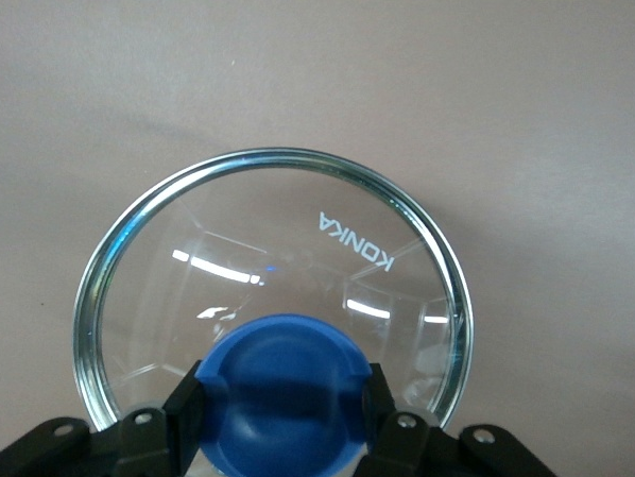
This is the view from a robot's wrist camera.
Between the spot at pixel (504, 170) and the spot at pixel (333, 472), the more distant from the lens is the spot at pixel (504, 170).
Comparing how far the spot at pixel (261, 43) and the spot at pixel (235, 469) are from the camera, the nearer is the spot at pixel (235, 469).
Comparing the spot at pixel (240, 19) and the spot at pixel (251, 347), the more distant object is the spot at pixel (240, 19).
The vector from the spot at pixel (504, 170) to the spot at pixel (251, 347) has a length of 0.275 m.
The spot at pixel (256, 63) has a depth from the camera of 0.309 m.
